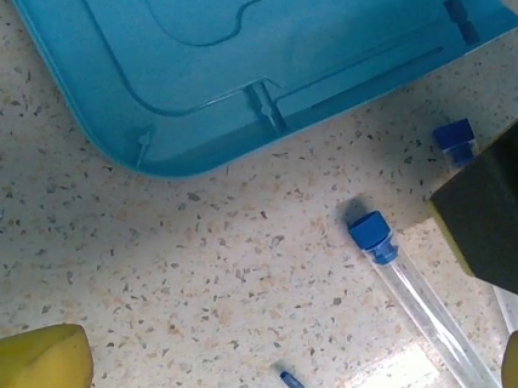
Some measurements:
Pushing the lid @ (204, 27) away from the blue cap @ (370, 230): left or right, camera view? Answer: left
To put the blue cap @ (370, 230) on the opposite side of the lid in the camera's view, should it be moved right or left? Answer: left
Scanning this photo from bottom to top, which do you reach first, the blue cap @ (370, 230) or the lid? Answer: the blue cap
